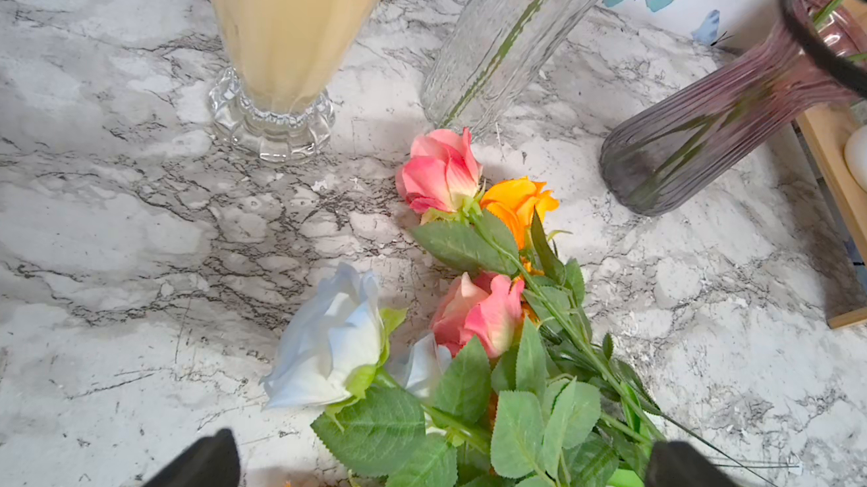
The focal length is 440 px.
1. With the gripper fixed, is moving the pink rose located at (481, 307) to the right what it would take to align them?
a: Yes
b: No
b: No
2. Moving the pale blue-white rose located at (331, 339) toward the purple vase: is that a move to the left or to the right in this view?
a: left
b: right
b: right
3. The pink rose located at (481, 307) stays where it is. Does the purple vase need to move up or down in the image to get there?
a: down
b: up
a: down
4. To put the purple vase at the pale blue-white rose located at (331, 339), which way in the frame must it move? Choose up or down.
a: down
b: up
a: down
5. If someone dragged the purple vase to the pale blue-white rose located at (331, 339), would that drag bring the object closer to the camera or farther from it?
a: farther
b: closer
b: closer
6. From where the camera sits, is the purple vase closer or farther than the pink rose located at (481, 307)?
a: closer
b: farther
b: farther
